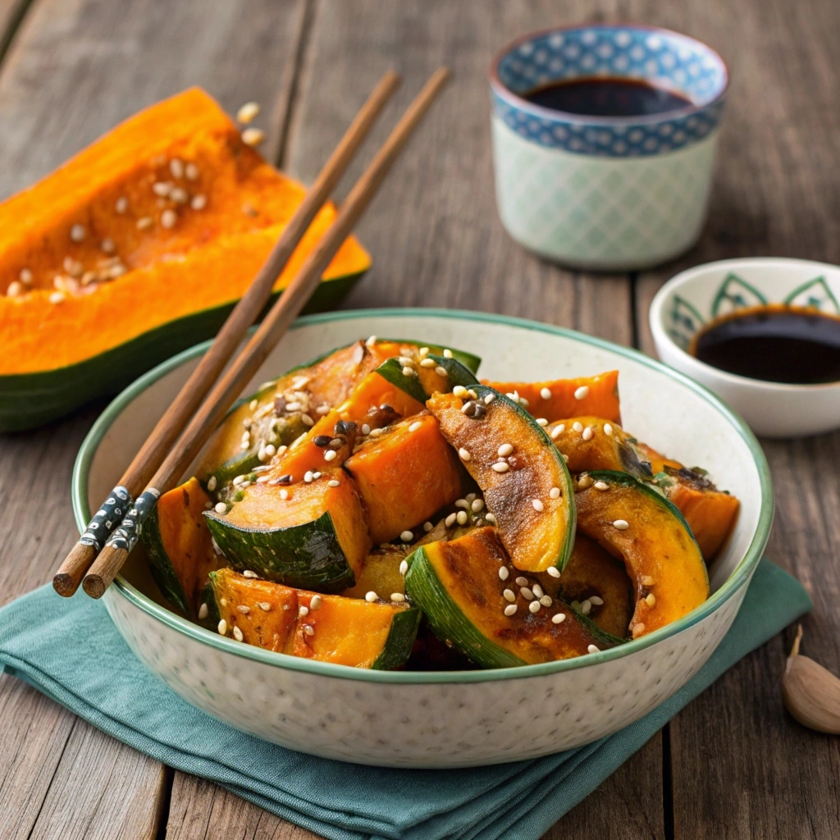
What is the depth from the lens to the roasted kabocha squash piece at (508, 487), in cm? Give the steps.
Edge pixels: (469, 388), (566, 564)
True size parallel to the image plane ≈ 5.9 cm
Apparent size = √((566 - 469)² + (564 - 388)²) = 201 px
Focal length ≈ 3310 px
Distance = focal length · true size / apparent size = 3310 · 5.9 / 201 = 97.2 cm
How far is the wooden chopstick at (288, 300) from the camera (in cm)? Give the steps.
Edge pixels: (448, 73), (85, 593)
True size parallel to the image plane ≈ 19.7 cm
Apparent size = √((448 - 85)² + (593 - 73)²) = 634 px
Distance = focal length · true size / apparent size = 3310 · 19.7 / 634 = 102.9 cm
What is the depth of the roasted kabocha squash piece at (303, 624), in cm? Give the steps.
Edge pixels: (215, 600), (415, 638)
True size parallel to the image plane ≈ 5.8 cm
Apparent size = √((415 - 215)² + (638 - 600)²) = 204 px
Distance = focal length · true size / apparent size = 3310 · 5.8 / 204 = 94.1 cm
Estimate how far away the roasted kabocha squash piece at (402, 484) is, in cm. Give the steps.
Edge pixels: (365, 515), (461, 463)
True size parallel to the image plane ≈ 3.2 cm
Apparent size = √((461 - 365)² + (515 - 463)²) = 109 px
Distance = focal length · true size / apparent size = 3310 · 3.2 / 109 = 97.2 cm
